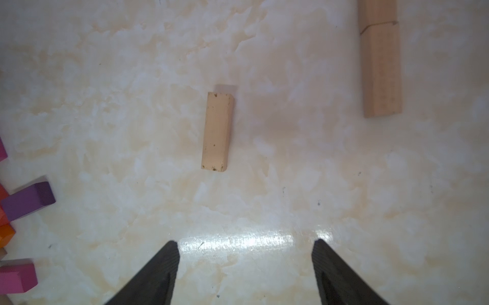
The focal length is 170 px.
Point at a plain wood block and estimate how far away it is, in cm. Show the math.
Position in the image: (219, 102)
Edges: (204, 130), (230, 133)
Apparent size = √((230 - 204)² + (133 - 130)²) = 26 px
Actual size ≈ 2.7 cm
Distance = focal length · actual size / apparent size = 170 · 2.7 / 26 = 17.7 cm
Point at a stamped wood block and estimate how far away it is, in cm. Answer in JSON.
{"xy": [377, 12], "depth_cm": 15.2}
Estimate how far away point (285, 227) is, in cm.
18.8
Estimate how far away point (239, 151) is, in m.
0.190
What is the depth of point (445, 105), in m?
0.160
